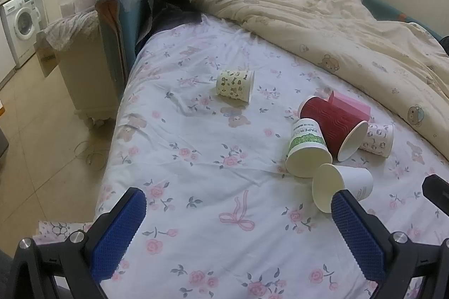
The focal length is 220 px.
Wider than 1 in? I mean the green-printed cup at (308, 152). (yes/no) -> yes
What's your best estimate of how long the green-printed cup at (308, 152) is? -> approx. 3.6 in
Now find how far the large red cup at (343, 130) is from the green-printed cup at (308, 152). -> approx. 3.1 in
Along the viewing direction, how far away is the green-printed cup at (308, 152)? -> approx. 12.4 in
